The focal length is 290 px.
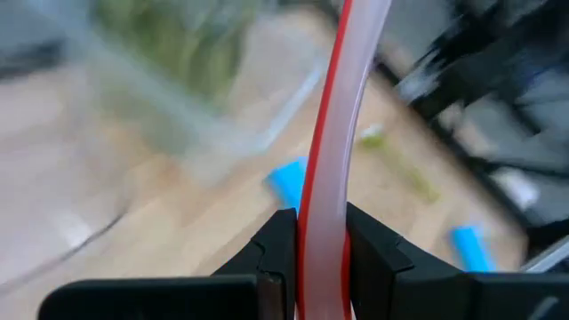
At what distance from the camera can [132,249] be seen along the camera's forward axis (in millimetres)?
301

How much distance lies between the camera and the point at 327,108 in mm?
79

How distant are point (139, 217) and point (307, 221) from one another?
296 millimetres

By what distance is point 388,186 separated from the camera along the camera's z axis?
517 millimetres

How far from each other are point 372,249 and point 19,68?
43.4 cm

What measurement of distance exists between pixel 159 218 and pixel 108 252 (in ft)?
0.191

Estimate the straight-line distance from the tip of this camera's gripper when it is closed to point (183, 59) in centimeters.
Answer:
21.7

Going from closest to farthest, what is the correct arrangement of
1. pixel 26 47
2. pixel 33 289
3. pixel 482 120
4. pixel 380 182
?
pixel 33 289 < pixel 26 47 < pixel 380 182 < pixel 482 120

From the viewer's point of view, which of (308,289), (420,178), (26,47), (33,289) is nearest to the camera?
(308,289)

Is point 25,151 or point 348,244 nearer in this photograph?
point 348,244

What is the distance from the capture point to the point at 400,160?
0.563 metres

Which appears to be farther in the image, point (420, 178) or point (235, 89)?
point (420, 178)

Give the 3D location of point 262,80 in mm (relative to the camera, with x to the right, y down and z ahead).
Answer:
(-41, -142, 495)

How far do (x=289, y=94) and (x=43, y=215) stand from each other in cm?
37.7

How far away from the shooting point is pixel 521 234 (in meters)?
0.630

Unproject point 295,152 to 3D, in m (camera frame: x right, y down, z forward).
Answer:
(0.014, -0.017, 0.458)

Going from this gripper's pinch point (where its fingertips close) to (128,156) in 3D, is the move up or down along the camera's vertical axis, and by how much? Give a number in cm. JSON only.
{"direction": "up", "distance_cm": 2.6}

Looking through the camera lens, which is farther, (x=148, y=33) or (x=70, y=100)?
(x=70, y=100)

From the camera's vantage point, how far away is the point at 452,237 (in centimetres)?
52.4

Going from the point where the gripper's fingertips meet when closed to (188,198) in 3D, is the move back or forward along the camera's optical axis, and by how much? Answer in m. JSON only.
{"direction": "forward", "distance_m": 0.241}

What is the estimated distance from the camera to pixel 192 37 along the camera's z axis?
241 mm

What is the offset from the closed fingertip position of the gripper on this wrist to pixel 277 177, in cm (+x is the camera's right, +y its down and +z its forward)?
(-2.3, 0.1, 29.4)

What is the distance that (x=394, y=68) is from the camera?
0.688 meters

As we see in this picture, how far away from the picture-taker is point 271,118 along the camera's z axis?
0.465 m

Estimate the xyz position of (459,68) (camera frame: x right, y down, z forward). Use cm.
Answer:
(33.6, -18.3, 55.6)

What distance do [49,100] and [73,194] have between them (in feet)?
0.396

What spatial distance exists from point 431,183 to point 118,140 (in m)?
0.547
